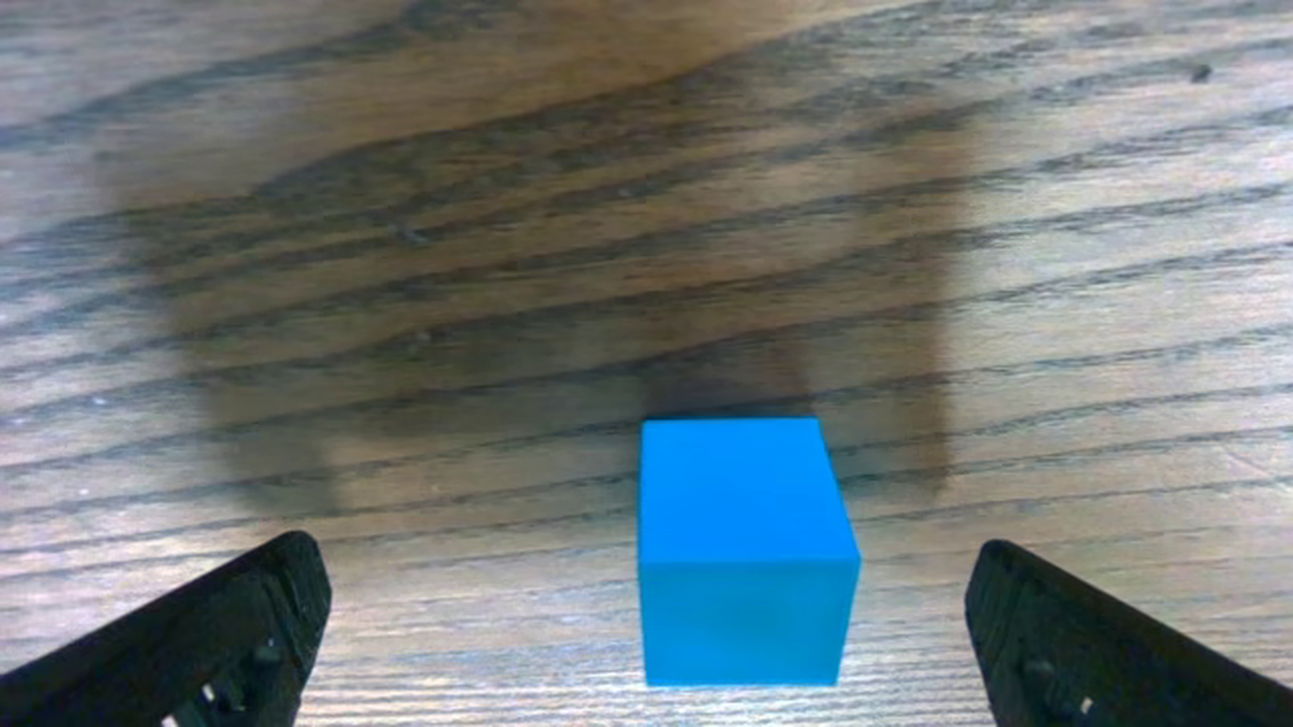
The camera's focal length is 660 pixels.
Question: Planning a pinch grasp: is the blue cube narrower than the 4cm finger gap? Answer in JSON.
Answer: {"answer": true}

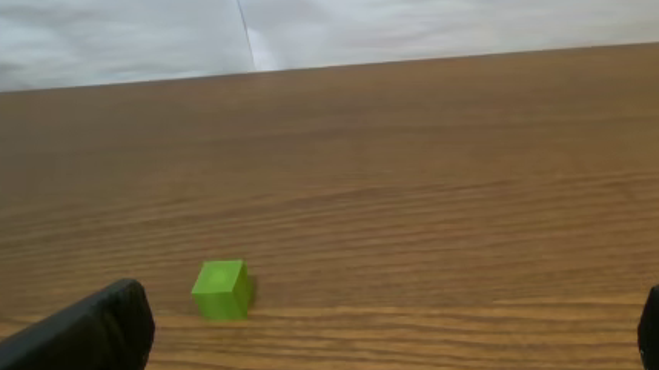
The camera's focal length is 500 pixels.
Question: Planning a pinch grasp: is the green cube narrower than the 2cm finger gap? Answer in JSON.
Answer: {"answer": false}

